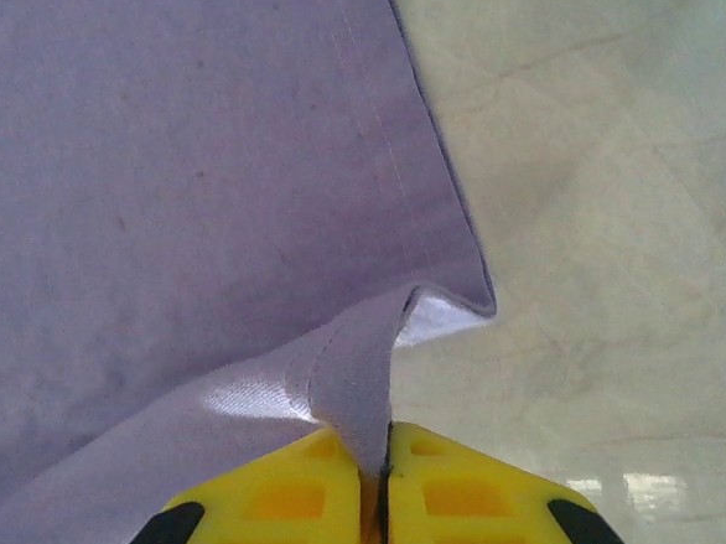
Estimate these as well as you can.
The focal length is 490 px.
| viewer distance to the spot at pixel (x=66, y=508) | 8 in |
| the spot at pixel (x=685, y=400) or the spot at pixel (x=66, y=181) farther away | the spot at pixel (x=66, y=181) |
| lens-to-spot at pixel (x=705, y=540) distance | 6 in |
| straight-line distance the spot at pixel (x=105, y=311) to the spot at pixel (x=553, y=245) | 7 in |
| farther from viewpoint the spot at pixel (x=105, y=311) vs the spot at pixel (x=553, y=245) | the spot at pixel (x=105, y=311) |
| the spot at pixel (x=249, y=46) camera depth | 7 in |
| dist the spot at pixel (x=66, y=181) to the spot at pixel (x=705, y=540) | 10 in |
